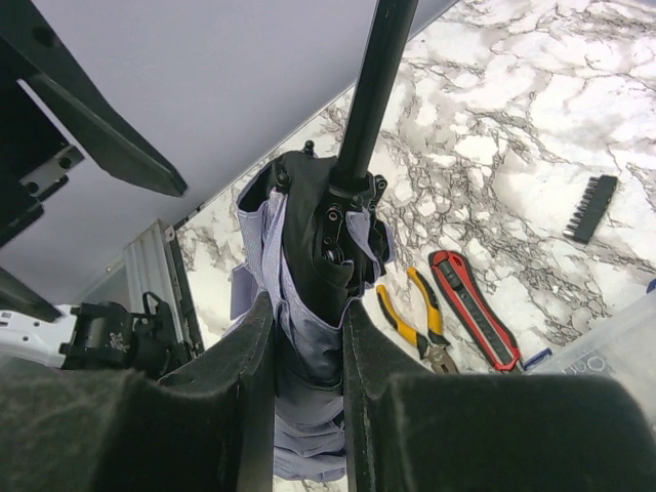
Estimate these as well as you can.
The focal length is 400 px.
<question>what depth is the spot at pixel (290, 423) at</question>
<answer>13.4 cm.</answer>
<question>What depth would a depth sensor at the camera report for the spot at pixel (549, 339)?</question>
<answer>36.6 cm.</answer>
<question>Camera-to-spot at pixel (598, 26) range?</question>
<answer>49.6 cm.</answer>
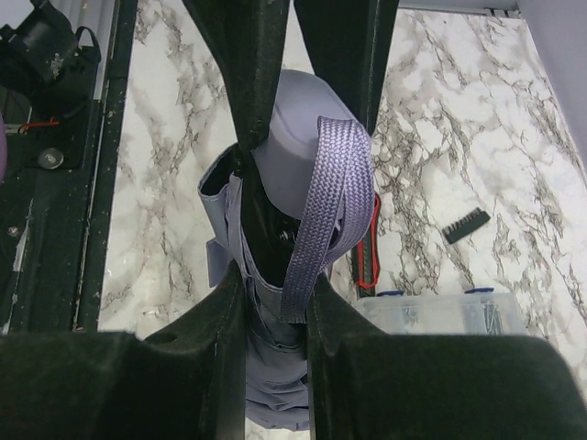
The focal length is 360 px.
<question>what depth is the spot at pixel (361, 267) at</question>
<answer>45.6 cm.</answer>
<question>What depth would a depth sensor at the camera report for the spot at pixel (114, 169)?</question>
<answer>47.8 cm.</answer>
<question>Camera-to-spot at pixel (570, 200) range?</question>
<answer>55.2 cm.</answer>
